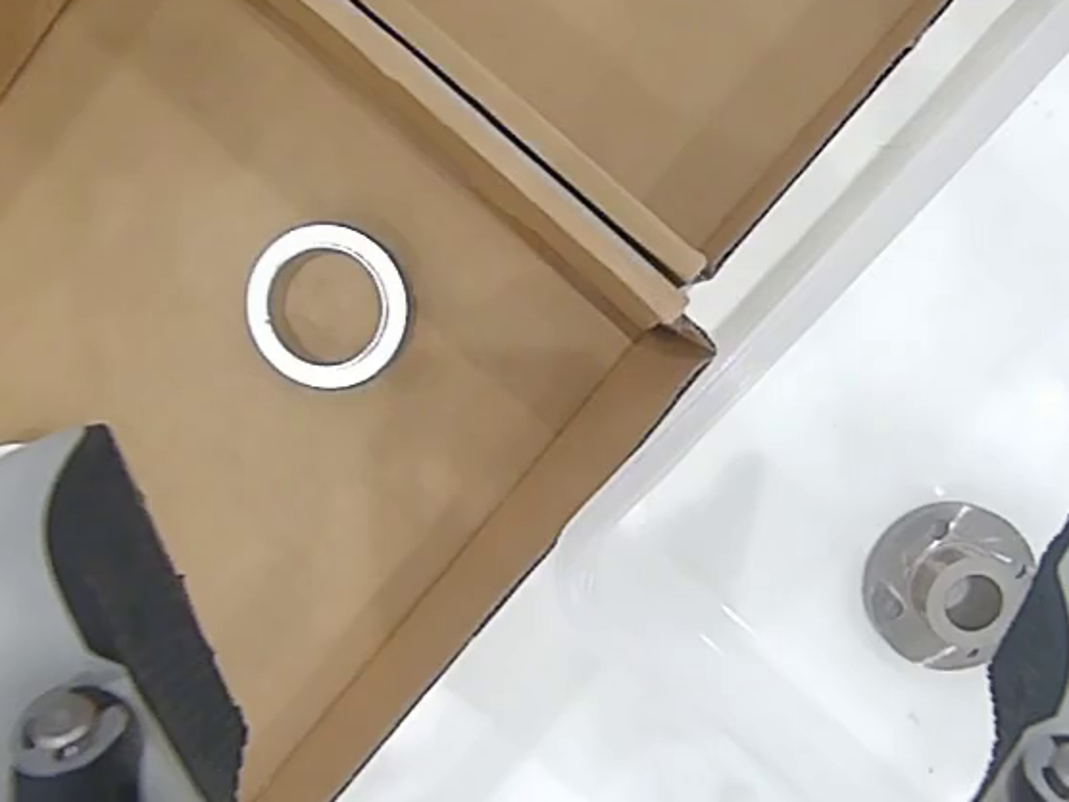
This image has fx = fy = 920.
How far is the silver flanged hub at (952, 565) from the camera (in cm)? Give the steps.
Physical span ~ 5.4 cm
Opposite edges: (902, 656), (984, 510)
Span in pixels = sqrt((984 - 902)**2 + (656 - 510)**2) = 167 px
Depth = focal length * physical span / span in pixels = 920 * 5.4 / 167 = 29.7 cm
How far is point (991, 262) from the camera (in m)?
0.293
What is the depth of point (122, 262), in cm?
29.0
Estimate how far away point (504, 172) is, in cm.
22.4
